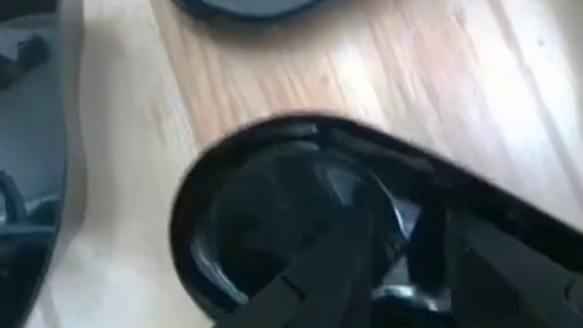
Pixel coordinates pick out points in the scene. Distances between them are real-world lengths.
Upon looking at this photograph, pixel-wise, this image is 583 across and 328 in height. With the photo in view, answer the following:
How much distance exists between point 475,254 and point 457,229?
0.012 m

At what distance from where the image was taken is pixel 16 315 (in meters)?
0.122

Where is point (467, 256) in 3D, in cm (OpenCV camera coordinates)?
(2.9, 1.5, 8.7)

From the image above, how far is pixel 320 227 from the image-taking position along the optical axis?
0.375 feet

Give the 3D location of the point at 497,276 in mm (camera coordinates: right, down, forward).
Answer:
(29, 16, 75)

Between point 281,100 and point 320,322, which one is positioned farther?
point 281,100

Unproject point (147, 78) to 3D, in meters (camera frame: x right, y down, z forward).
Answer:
(-0.033, -0.020, 0.134)

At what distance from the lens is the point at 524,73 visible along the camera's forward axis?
0.384 ft

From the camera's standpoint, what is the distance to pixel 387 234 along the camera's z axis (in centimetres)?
11.1

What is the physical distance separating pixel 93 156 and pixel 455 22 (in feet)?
0.294

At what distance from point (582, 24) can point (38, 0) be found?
4.97 inches

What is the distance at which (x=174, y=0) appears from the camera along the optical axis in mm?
129

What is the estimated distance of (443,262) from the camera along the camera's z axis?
0.353 ft

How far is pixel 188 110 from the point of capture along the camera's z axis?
0.131 m

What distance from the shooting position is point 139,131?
0.435ft

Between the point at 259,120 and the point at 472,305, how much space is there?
63 millimetres

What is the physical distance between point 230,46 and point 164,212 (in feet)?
0.135

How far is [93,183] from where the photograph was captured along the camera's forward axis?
0.133 metres

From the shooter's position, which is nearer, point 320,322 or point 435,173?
point 320,322

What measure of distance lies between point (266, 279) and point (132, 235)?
0.034m

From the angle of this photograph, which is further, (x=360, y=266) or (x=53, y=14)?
(x=53, y=14)

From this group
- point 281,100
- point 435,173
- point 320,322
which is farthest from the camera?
point 281,100

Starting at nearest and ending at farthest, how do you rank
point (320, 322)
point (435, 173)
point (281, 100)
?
1. point (320, 322)
2. point (435, 173)
3. point (281, 100)
